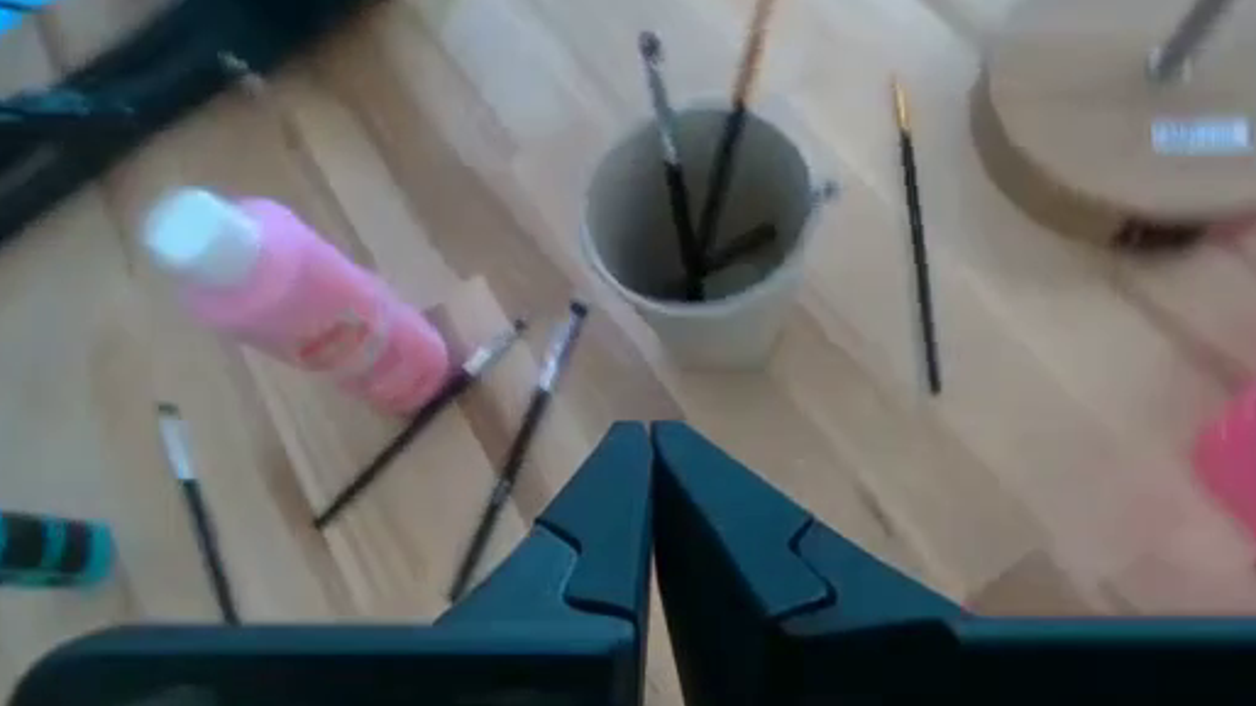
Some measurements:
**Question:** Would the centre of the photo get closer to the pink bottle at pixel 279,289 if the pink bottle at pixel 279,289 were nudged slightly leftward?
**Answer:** no

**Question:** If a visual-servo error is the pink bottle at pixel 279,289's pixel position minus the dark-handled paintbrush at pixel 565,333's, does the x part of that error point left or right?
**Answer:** left

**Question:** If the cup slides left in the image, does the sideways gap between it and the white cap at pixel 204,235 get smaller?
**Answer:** yes

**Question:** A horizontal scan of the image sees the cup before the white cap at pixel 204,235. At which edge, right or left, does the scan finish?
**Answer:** left

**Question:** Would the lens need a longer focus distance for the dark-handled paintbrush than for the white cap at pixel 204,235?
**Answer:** yes

